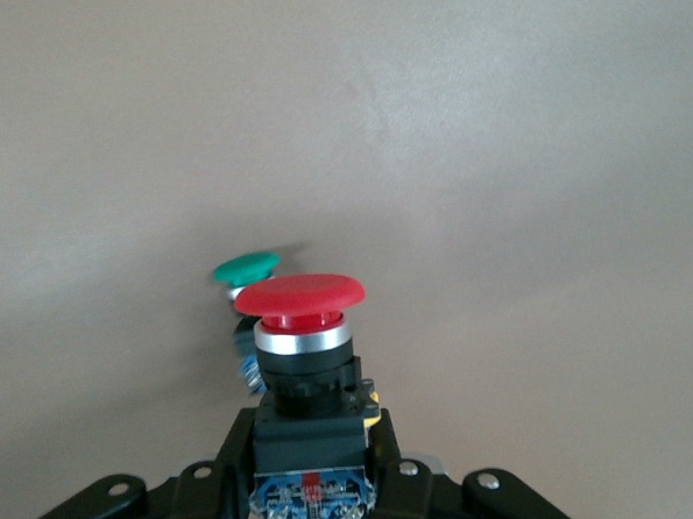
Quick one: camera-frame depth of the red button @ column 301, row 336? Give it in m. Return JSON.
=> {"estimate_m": 0.126}
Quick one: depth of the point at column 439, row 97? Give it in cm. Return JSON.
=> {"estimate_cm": 26.6}
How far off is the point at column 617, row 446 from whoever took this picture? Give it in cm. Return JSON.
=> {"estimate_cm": 31.0}
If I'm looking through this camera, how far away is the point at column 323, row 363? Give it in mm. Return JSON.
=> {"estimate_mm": 129}
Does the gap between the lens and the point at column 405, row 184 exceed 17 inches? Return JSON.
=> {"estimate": false}
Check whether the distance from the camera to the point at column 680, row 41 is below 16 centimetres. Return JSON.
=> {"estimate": false}
